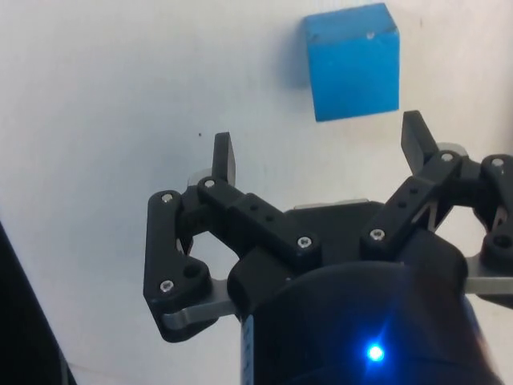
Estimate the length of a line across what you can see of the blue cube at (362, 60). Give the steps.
Real size ≈ 5.0 cm
Edges: (309, 68), (398, 55)
Size in the image = √((398 − 309)² + (68 − 55)²) = 90 px
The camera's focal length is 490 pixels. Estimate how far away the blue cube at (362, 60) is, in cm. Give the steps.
Depth = focal length × real size ÷ size in the image = 490 × 5.0 ÷ 90 = 27.2 cm
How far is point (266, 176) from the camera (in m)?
0.390
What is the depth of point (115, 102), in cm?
35.2
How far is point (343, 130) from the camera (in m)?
0.361
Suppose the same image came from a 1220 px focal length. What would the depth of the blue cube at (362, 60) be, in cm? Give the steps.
Depth = focal length × real size ÷ size in the image = 1220 × 5.0 ÷ 90 = 67.8 cm
